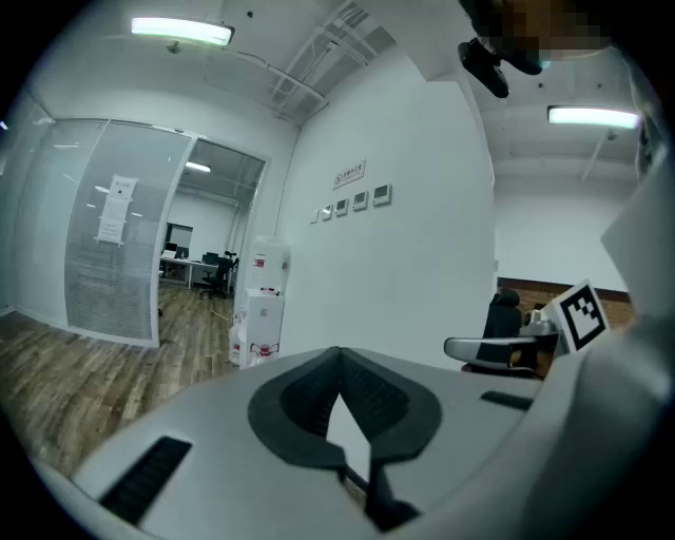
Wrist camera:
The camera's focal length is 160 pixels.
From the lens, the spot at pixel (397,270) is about 56 cm away.
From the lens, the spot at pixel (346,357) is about 10 cm away.
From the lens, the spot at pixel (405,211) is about 56 cm away.
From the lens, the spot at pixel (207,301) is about 301 cm away.
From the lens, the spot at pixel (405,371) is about 7 cm away.
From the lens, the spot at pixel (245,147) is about 149 cm away.
